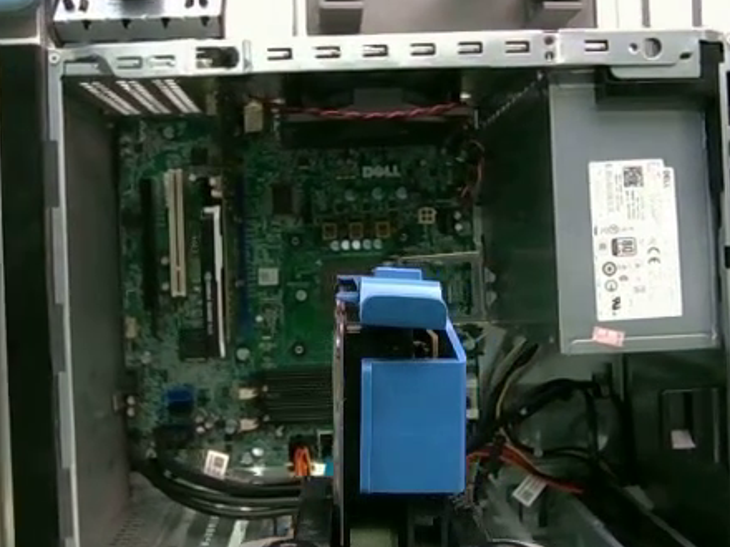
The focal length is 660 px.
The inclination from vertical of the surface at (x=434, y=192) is 89°.
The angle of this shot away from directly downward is 4°.
